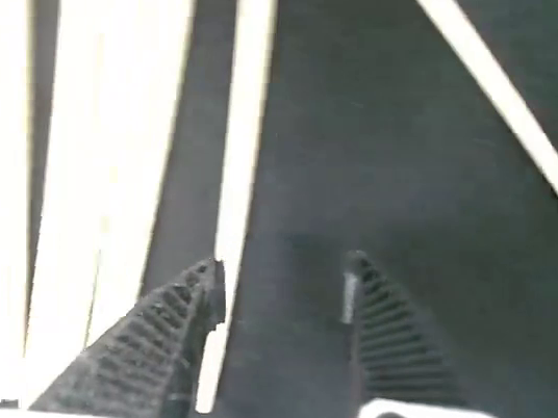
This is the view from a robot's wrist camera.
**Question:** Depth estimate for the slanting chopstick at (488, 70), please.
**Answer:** The depth is 16.4 centimeters.

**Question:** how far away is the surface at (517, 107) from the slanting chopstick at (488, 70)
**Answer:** My estimate is 1.6 centimeters.

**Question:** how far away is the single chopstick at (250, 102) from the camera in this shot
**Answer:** It's roughly 15.8 centimeters from the lens.

